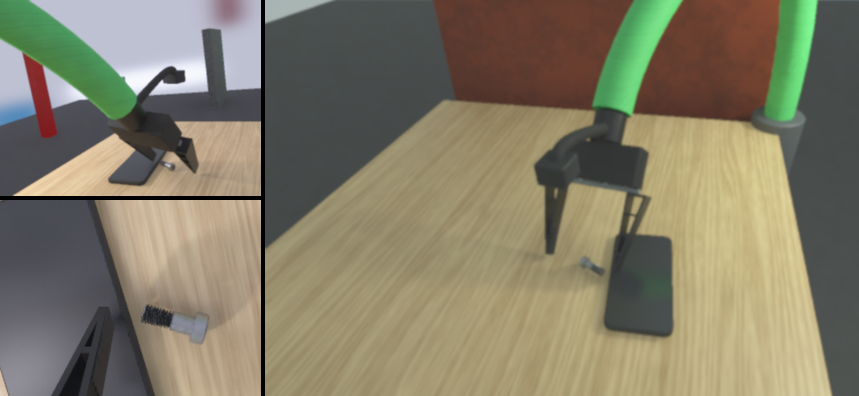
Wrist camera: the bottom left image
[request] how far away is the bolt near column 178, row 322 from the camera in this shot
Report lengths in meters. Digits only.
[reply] 0.148
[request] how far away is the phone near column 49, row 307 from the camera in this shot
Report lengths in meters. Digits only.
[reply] 0.167
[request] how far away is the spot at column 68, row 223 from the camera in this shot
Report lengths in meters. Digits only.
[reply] 0.157
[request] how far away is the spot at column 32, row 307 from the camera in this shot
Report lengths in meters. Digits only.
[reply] 0.169
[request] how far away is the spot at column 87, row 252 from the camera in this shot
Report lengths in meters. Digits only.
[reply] 0.157
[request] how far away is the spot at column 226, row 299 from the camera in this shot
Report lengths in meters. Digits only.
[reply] 0.153
